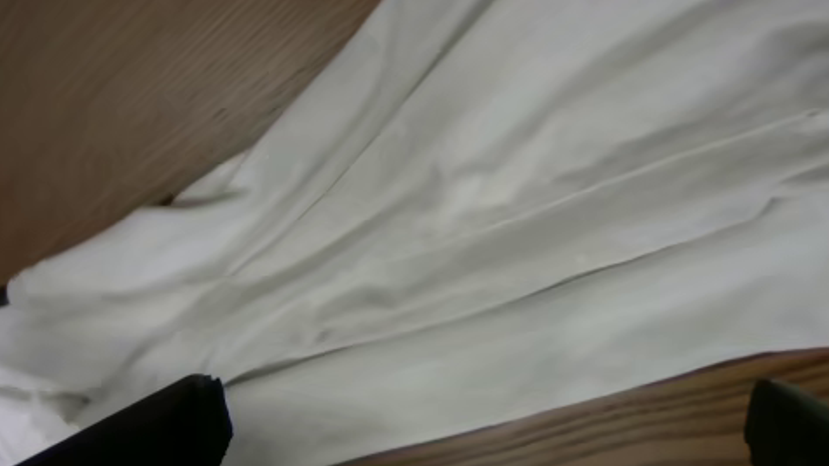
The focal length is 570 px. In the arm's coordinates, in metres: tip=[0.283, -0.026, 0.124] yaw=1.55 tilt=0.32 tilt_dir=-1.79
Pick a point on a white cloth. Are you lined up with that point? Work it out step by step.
White cloth: at (590, 191)
Where the gripper would land: (594, 178)
Offset right in the image ≈ -0.001 m
Offset up in the image ≈ -0.005 m
Image right, in the arm's axes = (cos(yaw), sin(yaw)) = (cos(1.55), sin(1.55)) = (0.021, 1.000)
Image up, in the arm's axes = (-sin(yaw), cos(yaw)) = (-1.000, 0.021)
Move = offset right * image right + offset up * image up = -0.001 * (0.021, 1.000) + (-0.005) * (-1.000, 0.021) = (0.005, -0.001) m
Goal = tip + move = (0.283, -0.026) + (0.005, -0.001) = (0.288, -0.027) m
Length of the move = sqrt(0.005^2 + (-0.001)^2) = 0.005 m
Lined up (within 0.02 m)? 0.005 < 0.02, so yes
